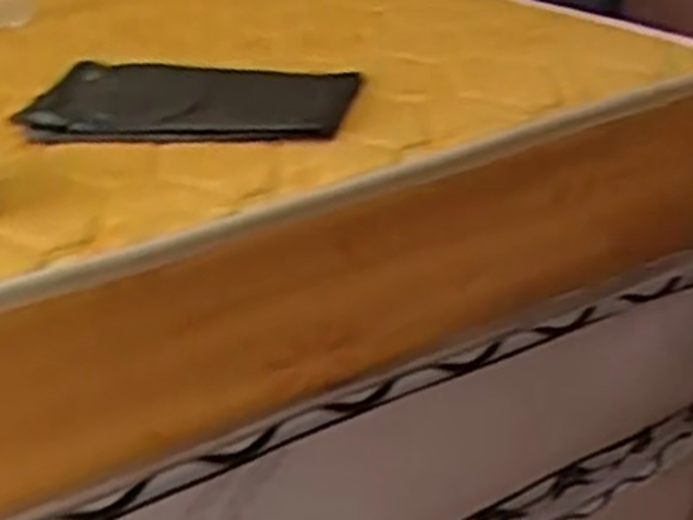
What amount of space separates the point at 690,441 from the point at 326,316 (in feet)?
1.895

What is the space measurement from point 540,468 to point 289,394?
12.56 inches

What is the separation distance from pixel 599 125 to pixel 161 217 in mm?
428

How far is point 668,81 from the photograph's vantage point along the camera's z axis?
0.992m

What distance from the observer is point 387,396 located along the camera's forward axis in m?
0.857

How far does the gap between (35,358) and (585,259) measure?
21.13 inches

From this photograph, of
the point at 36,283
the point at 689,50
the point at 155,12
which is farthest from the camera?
the point at 155,12

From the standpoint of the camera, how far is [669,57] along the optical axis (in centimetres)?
106.3

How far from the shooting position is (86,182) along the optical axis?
79.8cm

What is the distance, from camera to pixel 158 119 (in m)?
0.916

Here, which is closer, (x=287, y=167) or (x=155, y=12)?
(x=287, y=167)

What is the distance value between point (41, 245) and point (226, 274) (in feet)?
0.456

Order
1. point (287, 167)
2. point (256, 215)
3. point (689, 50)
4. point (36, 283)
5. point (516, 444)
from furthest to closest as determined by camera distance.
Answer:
point (689, 50), point (516, 444), point (287, 167), point (256, 215), point (36, 283)

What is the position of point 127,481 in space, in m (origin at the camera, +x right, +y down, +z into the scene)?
(-0.169, 0.171, 0.738)

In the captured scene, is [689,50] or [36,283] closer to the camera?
[36,283]

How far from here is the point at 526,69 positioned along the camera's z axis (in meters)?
1.017

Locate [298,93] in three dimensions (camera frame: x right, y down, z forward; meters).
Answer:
(-0.048, -0.167, 0.969)

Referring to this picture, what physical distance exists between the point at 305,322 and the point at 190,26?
62.9 cm

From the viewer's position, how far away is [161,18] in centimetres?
123.3

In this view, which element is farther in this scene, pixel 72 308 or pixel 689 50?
pixel 689 50

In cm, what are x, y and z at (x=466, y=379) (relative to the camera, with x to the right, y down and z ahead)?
(11.0, 10.9, 89.2)

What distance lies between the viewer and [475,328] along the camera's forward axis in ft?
2.951

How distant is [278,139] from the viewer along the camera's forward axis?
33.24 inches
